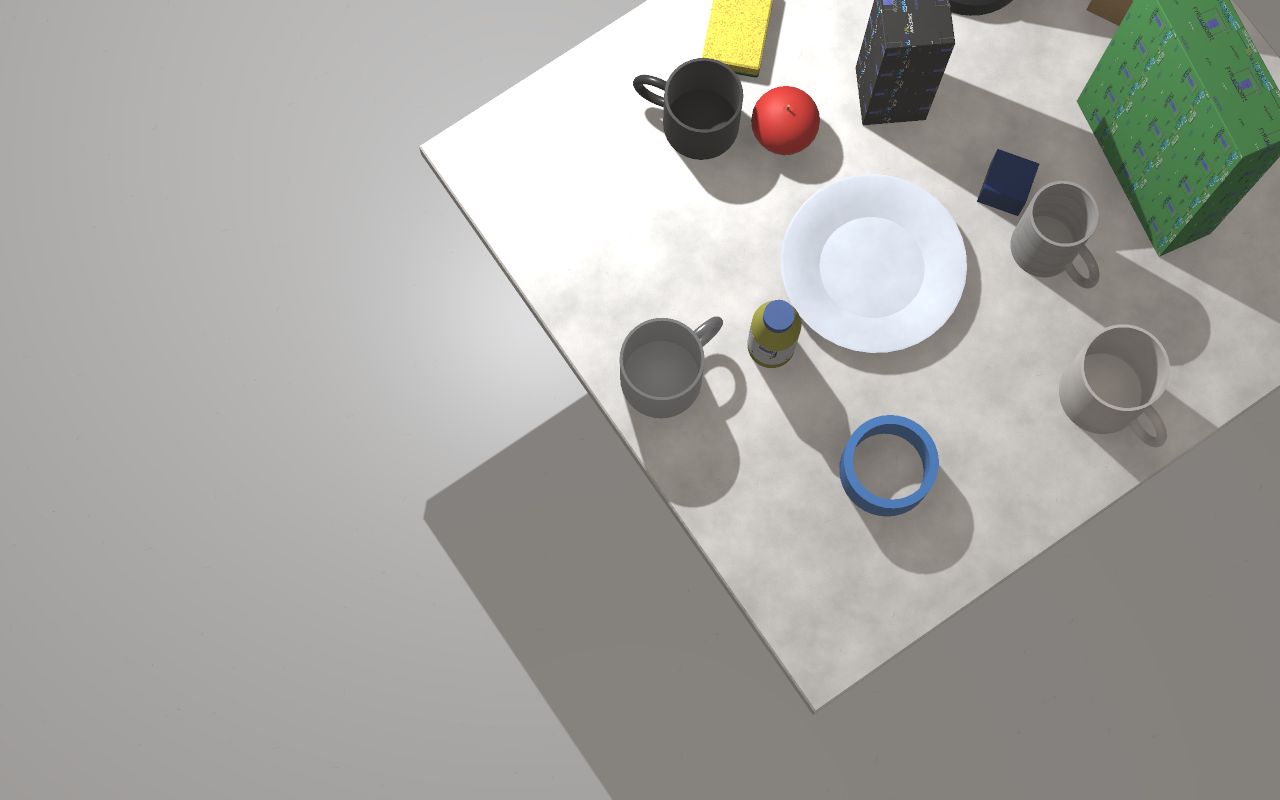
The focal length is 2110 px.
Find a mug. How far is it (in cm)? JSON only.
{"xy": [1118, 380], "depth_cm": 214.1}
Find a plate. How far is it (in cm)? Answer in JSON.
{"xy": [873, 263], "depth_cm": 216.8}
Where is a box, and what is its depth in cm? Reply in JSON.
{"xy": [903, 59], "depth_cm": 203.2}
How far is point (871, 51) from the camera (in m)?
2.09
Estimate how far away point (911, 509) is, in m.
2.11
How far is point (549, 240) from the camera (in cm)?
217.6
